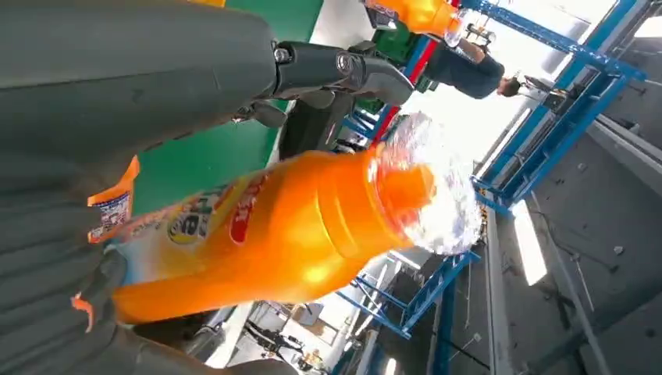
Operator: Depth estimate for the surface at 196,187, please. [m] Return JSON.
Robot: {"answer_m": 0.666}
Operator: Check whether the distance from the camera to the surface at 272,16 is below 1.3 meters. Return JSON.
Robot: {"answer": true}
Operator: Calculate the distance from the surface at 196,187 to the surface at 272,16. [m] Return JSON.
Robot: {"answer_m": 0.352}
